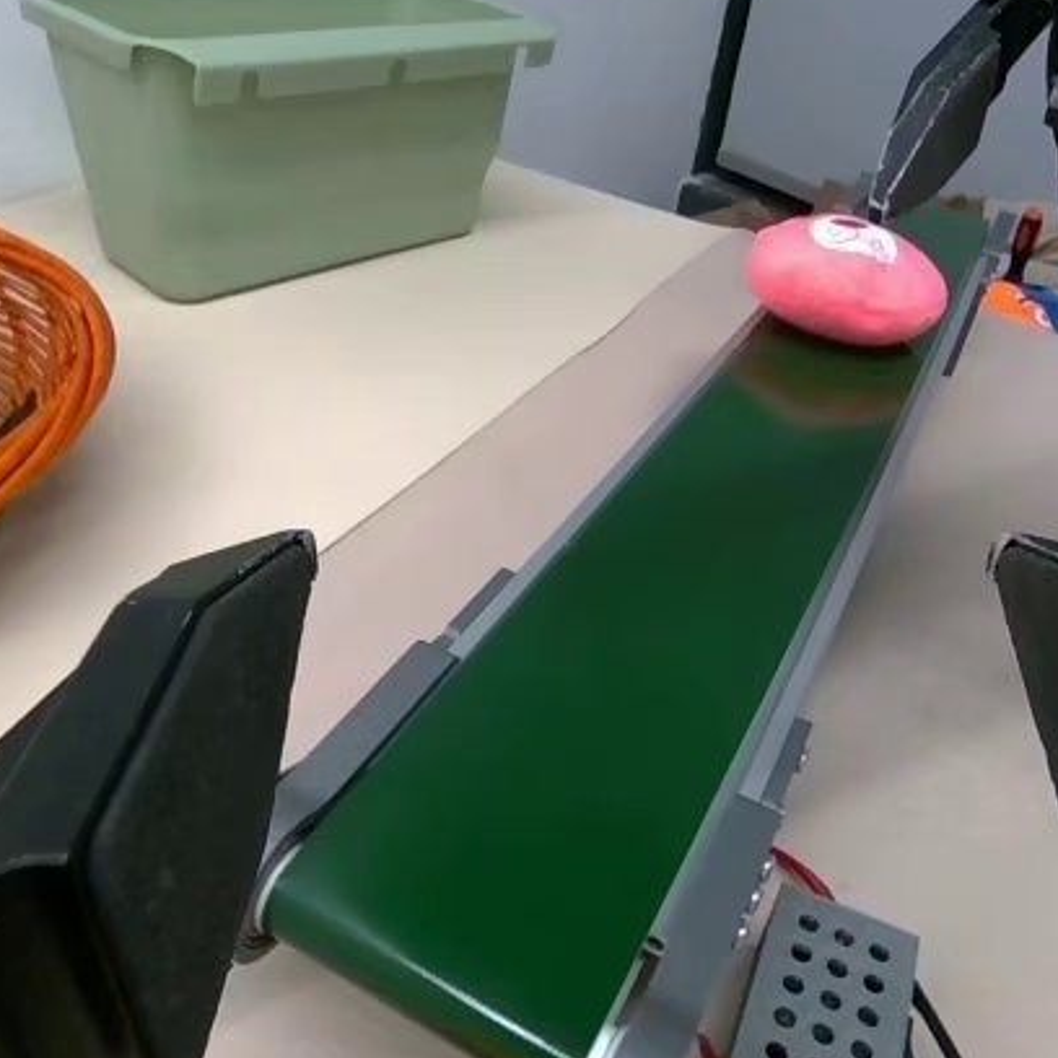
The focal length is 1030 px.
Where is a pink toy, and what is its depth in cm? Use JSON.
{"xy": [849, 278], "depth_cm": 46.0}
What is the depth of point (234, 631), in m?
0.079
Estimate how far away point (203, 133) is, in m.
0.484
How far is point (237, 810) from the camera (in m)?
0.078
